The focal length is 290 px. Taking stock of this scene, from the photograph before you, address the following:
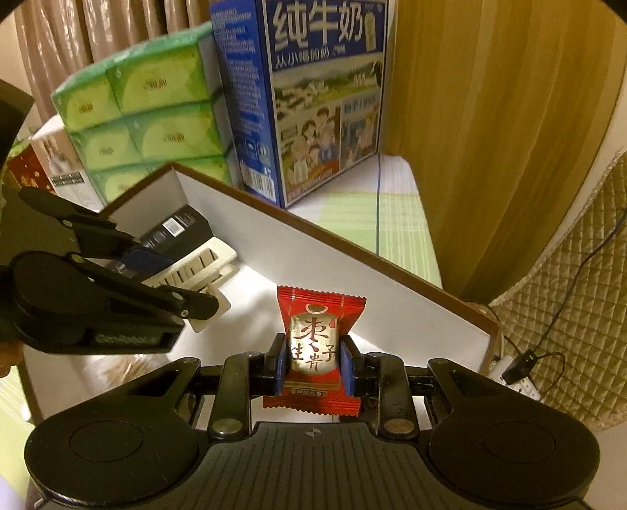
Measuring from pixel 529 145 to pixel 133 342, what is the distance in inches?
24.97

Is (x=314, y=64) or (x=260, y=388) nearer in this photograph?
(x=260, y=388)

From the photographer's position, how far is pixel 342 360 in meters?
0.122

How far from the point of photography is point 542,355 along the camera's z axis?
1.591 feet

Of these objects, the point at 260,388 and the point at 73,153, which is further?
the point at 73,153

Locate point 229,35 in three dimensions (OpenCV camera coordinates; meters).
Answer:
(-0.087, -0.246, 0.225)

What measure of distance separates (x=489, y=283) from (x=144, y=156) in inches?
34.45

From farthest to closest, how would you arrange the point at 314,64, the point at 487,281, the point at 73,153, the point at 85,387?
the point at 487,281 → the point at 73,153 → the point at 314,64 → the point at 85,387

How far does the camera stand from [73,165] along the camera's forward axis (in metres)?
0.342

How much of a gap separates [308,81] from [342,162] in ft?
0.512

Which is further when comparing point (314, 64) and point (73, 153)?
point (73, 153)

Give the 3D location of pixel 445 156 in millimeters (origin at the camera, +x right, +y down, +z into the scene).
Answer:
(237, -205, 459)

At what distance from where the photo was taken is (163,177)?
0.914 feet

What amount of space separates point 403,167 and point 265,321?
33.6cm

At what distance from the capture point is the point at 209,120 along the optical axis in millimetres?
297

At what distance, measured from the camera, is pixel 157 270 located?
196 mm

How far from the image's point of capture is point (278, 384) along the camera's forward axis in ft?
0.311

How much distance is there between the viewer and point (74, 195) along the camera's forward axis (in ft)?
1.302

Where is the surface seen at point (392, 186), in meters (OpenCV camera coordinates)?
(0.118, -0.126, 0.415)

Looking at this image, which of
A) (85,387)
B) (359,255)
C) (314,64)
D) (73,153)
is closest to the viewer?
(359,255)

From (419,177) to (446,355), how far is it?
39.9cm

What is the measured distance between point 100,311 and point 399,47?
0.456 m

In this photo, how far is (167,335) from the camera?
0.128 meters
